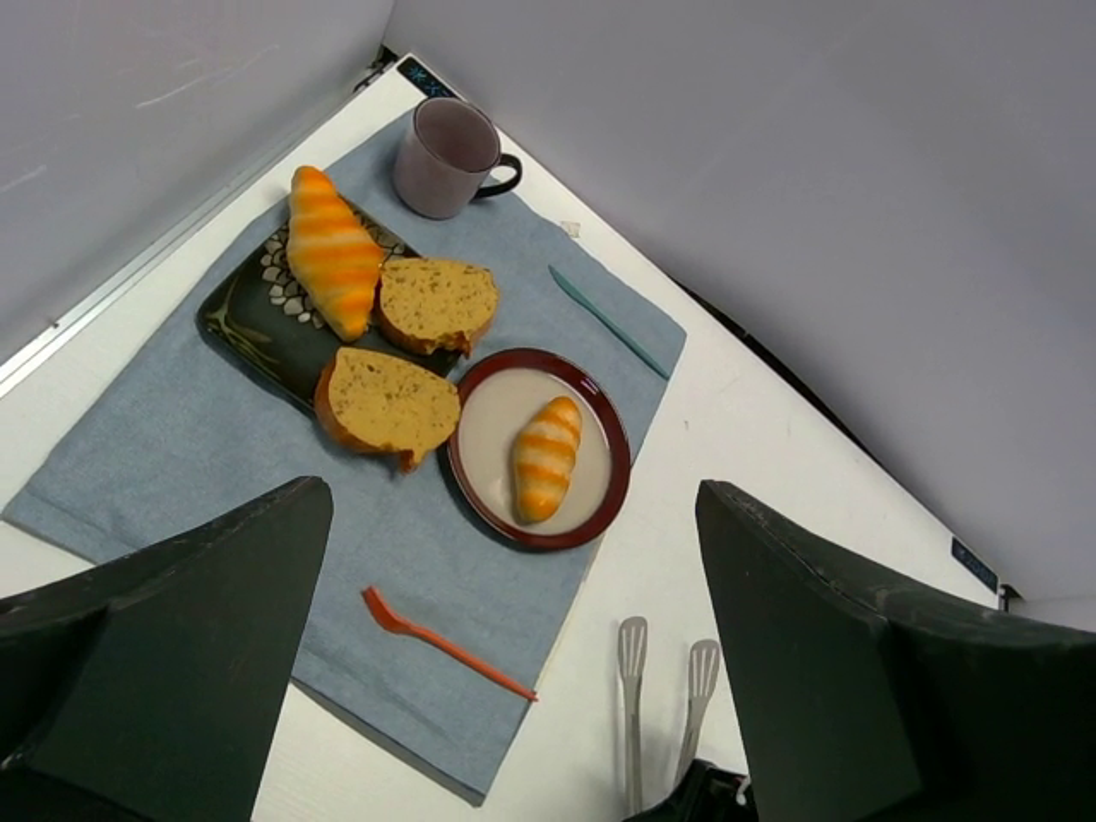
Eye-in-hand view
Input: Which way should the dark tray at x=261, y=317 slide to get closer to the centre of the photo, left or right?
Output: Right.
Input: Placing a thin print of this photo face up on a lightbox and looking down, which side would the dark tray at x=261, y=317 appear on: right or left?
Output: Left.
